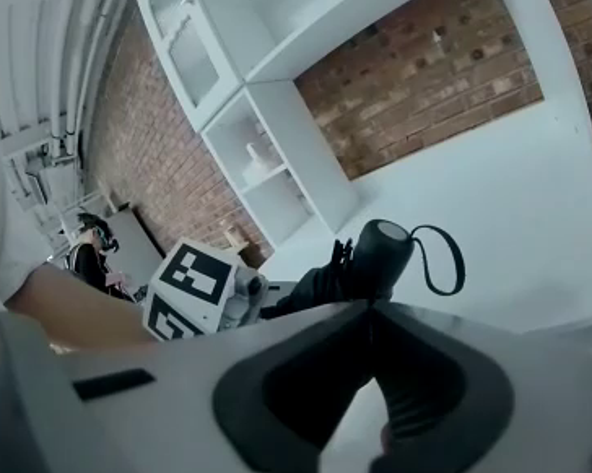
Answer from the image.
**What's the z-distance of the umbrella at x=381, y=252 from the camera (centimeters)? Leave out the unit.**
15.9

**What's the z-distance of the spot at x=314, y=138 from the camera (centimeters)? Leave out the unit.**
79.0

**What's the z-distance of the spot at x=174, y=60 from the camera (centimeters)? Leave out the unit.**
73.8

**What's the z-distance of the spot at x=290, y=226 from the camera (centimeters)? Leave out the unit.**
102.2

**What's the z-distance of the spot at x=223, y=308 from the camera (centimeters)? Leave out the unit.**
21.0

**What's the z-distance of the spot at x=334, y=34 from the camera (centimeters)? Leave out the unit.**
52.4

